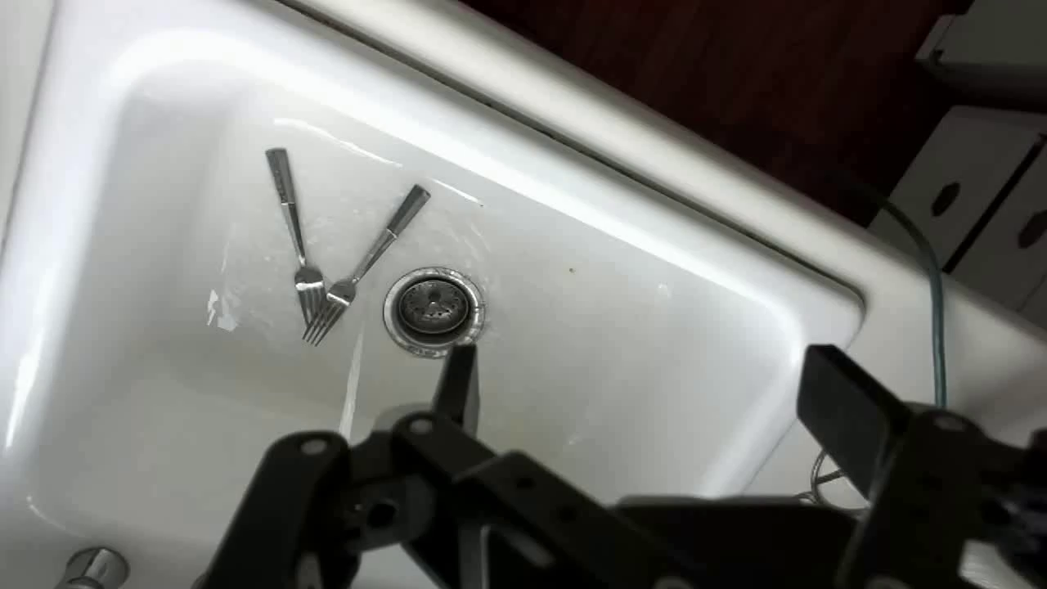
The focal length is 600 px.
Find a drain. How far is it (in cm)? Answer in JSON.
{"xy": [434, 303], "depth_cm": 68.3}
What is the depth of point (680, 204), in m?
0.466
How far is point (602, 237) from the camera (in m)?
0.662
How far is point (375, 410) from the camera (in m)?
0.709
